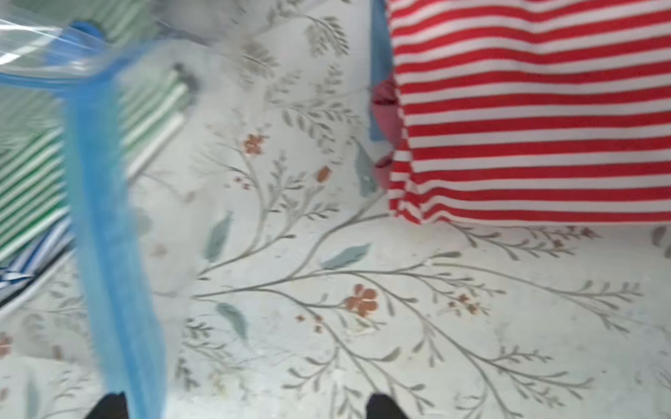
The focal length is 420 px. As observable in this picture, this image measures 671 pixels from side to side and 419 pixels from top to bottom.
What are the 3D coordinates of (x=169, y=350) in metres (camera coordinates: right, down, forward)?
(-0.100, 0.079, 0.244)

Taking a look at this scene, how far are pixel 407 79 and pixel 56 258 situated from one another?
0.239m

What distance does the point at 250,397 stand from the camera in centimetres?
23.5

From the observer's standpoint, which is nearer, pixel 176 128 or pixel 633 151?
pixel 633 151

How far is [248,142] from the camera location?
0.259 metres

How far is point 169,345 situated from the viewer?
0.803ft

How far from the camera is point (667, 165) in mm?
189

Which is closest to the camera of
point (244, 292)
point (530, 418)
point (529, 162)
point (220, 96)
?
point (529, 162)

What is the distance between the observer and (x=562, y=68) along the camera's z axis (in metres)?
0.192

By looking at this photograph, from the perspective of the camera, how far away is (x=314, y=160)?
0.827ft

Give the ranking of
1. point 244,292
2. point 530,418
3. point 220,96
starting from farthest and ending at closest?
point 220,96 → point 244,292 → point 530,418

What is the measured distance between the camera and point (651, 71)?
0.626 feet

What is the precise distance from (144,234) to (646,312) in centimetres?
26.2

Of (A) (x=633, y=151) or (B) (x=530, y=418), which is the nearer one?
(A) (x=633, y=151)

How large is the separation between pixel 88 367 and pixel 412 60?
25.2cm

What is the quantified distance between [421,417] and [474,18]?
0.175m

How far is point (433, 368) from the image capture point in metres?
0.229

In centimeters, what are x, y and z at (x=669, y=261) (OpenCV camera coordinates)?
(14.5, 2.0, 22.5)

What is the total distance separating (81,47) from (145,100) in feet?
0.237

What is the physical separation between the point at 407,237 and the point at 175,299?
0.460 feet

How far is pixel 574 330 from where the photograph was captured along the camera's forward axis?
0.738 feet

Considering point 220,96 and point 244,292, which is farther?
point 220,96

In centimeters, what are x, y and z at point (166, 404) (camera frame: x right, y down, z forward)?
(-10.0, 10.6, 23.9)
